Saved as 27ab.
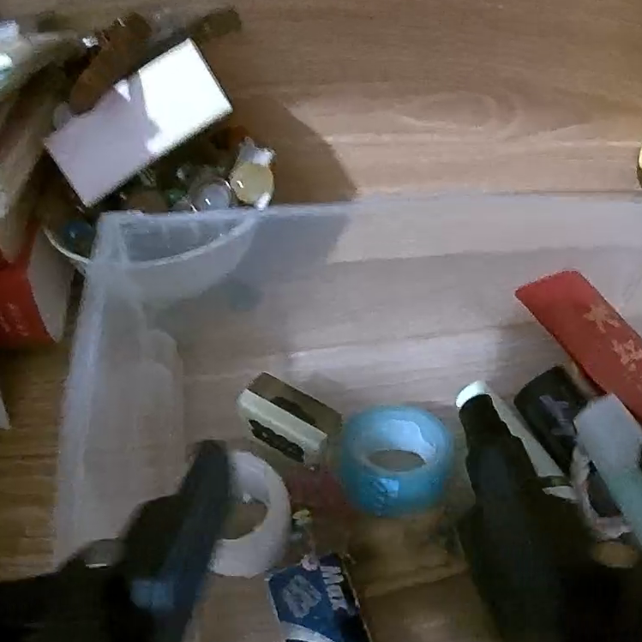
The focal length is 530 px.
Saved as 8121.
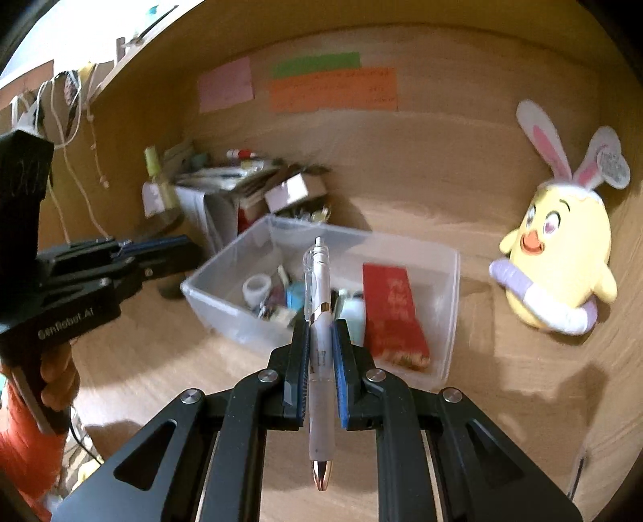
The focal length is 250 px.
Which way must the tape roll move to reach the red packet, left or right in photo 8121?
right
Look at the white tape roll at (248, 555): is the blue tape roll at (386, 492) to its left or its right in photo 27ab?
right
